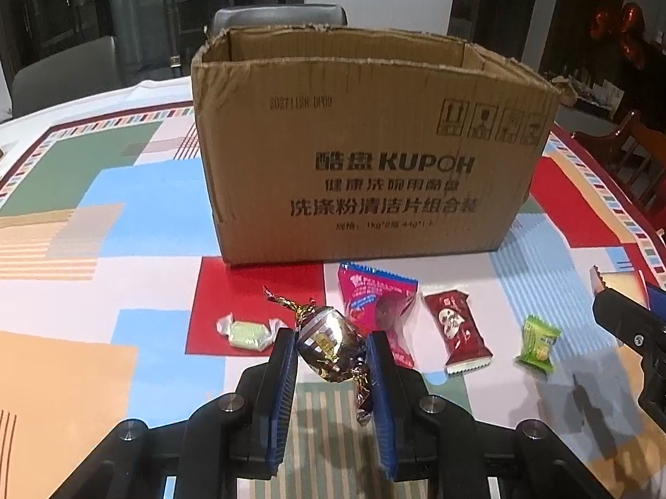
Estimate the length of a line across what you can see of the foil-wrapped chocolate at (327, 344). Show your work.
Actual size ~ 2.1 cm
Edges: (306, 363), (350, 324)
Size in the image = sqrt((350 - 306)**2 + (363 - 324)**2) = 59 px
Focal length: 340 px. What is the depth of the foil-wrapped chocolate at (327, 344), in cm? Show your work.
Distance from the camera = focal length * actual size / size in the image = 340 * 2.1 / 59 = 12.1 cm
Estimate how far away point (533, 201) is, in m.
0.336
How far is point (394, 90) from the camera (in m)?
0.163
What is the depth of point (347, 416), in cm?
18.3
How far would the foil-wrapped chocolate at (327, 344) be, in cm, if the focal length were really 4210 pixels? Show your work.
Distance from the camera = focal length * actual size / size in the image = 4210 * 2.1 / 59 = 149.8 cm
